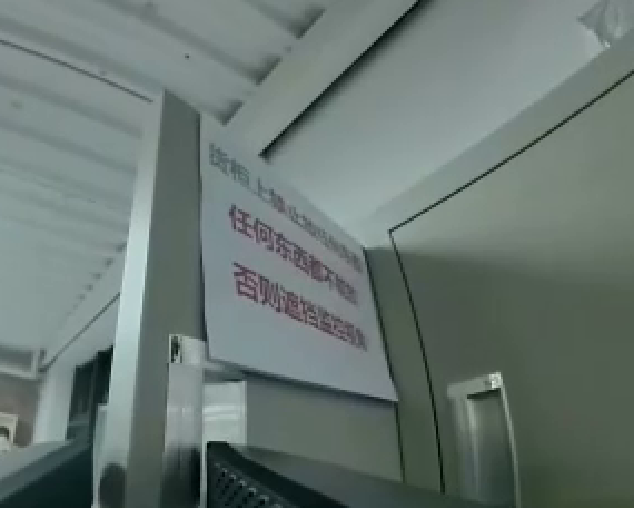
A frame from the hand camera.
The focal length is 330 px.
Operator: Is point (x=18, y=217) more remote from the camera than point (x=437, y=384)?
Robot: yes
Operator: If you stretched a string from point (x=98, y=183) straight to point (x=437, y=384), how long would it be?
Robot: 1.77 meters
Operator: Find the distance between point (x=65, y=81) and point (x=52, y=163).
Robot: 0.50 meters
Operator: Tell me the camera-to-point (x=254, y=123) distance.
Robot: 1.28 meters
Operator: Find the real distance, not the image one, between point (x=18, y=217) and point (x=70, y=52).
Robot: 1.19 meters
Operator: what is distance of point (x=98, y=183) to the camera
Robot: 1.48 meters
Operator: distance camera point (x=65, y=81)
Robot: 0.99 meters
